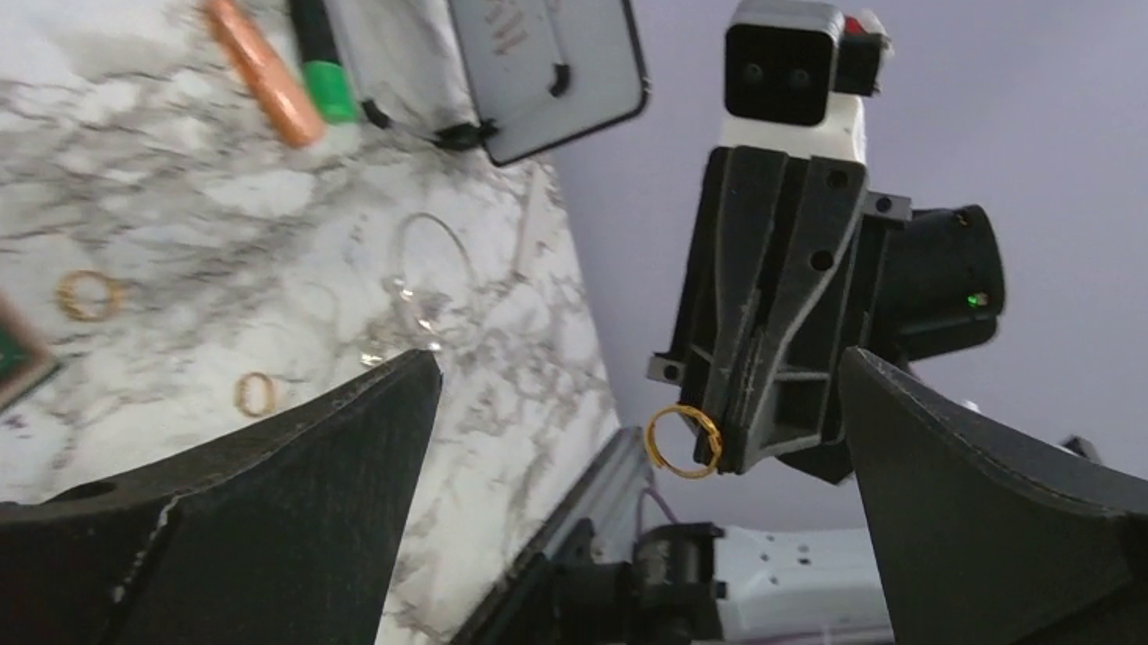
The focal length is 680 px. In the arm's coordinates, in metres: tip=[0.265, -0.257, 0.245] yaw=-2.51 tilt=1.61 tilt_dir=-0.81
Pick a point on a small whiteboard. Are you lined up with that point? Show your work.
Small whiteboard: pixel (533, 5)
Where the gripper would land, going straight down: left of the image
Gap right in the image ≈ 0.036 m
Gap up in the image ≈ 0.398 m
Image right, in the arm's axes = (cos(yaw), sin(yaw)) = (cos(-2.51), sin(-2.51)) = (-0.807, -0.590)
Image up, in the arm's axes = (-sin(yaw), cos(yaw)) = (0.590, -0.807)
Move = gap right · image right + gap up · image up = 0.036 · (-0.807, -0.590) + 0.398 · (0.590, -0.807) = (0.206, -0.342) m
Target = tip + move = (0.265, -0.257) + (0.206, -0.342) = (0.471, -0.599) m
Distance to move = √(0.206² + (-0.342)²) = 0.399 m
Lined up (within 0.02 m)? 0.399 ≥ 0.02, so no
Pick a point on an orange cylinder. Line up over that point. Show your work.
Orange cylinder: pixel (263, 69)
Where the gripper would land, going straight down: left of the image
Gap right in the image ≈ -0.024 m, after correcting for the viewing angle (in raw pixels, the point is right of the landing spot)
Gap up in the image ≈ 0.247 m
Image right, in the arm's axes = (cos(yaw), sin(yaw)) = (cos(-2.51), sin(-2.51)) = (-0.807, -0.590)
Image up, in the arm's axes = (-sin(yaw), cos(yaw)) = (0.590, -0.807)
Move = gap right · image right + gap up · image up = -0.024 · (-0.807, -0.590) + 0.247 · (0.590, -0.807) = (0.165, -0.185) m
Target = tip + move = (0.265, -0.257) + (0.165, -0.185) = (0.430, -0.442) m
Distance to move = √(0.165² + (-0.185)²) = 0.248 m
Lined up to begin with (within 0.02 m)? 0.248 ≥ 0.02, so no
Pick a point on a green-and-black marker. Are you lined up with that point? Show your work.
Green-and-black marker: pixel (317, 36)
Where the gripper would land, going straight down: left of the image
Gap right in the image ≈ -0.017 m, after correcting for the viewing angle (in raw pixels, the point is right of the landing spot)
Gap up in the image ≈ 0.306 m
Image right, in the arm's axes = (cos(yaw), sin(yaw)) = (cos(-2.51), sin(-2.51)) = (-0.807, -0.590)
Image up, in the arm's axes = (-sin(yaw), cos(yaw)) = (0.590, -0.807)
Move = gap right · image right + gap up · image up = -0.017 · (-0.807, -0.590) + 0.306 · (0.590, -0.807) = (0.194, -0.237) m
Target = tip + move = (0.265, -0.257) + (0.194, -0.237) = (0.459, -0.494) m
Distance to move = √(0.194² + (-0.237)²) = 0.306 m
Lined up (within 0.02 m)? 0.306 ≥ 0.02, so no
